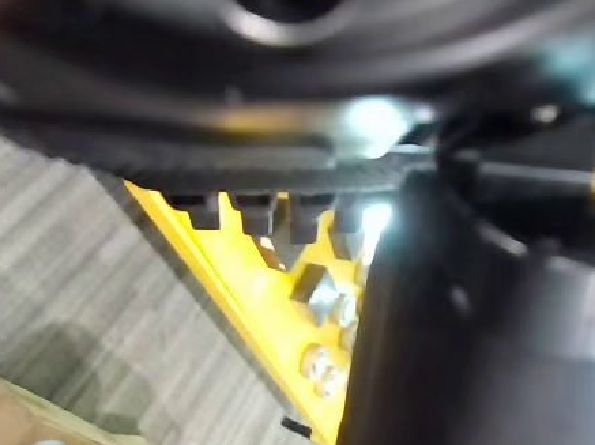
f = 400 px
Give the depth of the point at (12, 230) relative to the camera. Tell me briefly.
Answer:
Looks like 658 mm.
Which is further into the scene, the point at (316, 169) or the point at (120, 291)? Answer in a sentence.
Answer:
It would be the point at (120, 291).
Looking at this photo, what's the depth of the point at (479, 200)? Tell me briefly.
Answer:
48 mm, roughly.
